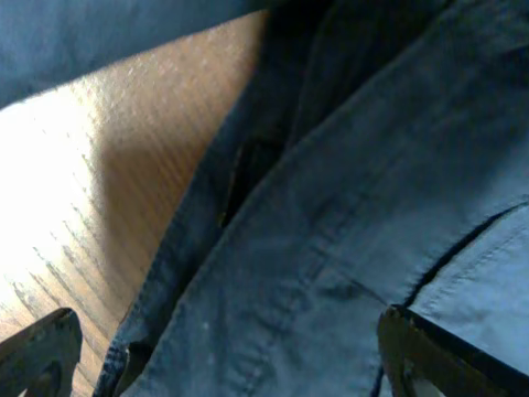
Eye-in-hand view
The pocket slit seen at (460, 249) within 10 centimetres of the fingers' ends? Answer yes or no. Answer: no
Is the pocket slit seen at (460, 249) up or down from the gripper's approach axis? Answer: down
